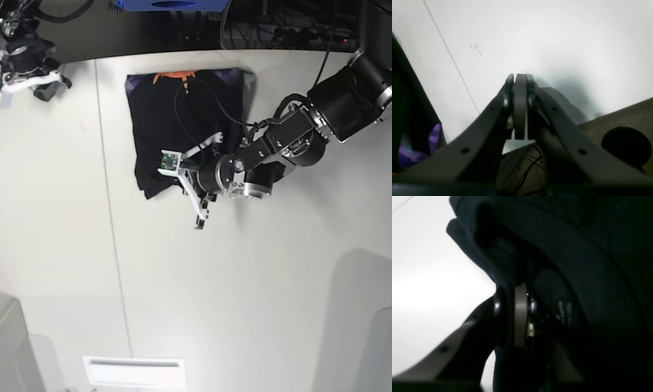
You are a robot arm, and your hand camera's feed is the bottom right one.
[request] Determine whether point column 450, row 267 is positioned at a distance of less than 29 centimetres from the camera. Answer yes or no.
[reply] Yes
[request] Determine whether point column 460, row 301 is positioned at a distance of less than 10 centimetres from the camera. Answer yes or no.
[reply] No
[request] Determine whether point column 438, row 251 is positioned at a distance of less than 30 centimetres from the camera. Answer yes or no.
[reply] Yes
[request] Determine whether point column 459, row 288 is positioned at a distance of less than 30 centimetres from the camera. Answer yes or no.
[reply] Yes
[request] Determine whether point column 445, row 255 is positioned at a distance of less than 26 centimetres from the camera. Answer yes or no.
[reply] Yes
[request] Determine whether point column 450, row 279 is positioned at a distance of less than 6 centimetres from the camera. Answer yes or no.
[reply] No
